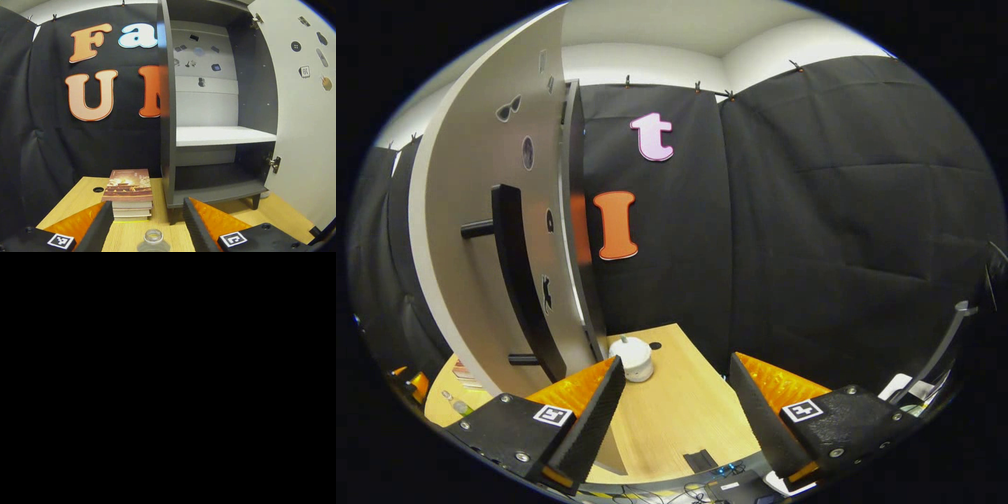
straight-line distance the pale wood-grain table at pixel <123, 245> to the cabinet at pixel <214, 117>: 0.678 m
straight-line distance point <91, 215> to point <88, 109>: 0.807 m
straight-line distance point <246, 216> to point <261, 213>: 0.076 m
straight-line distance point <89, 67> to point <264, 123>: 0.940 m
measured depth of the cabinet at pixel <214, 117>: 0.678 m
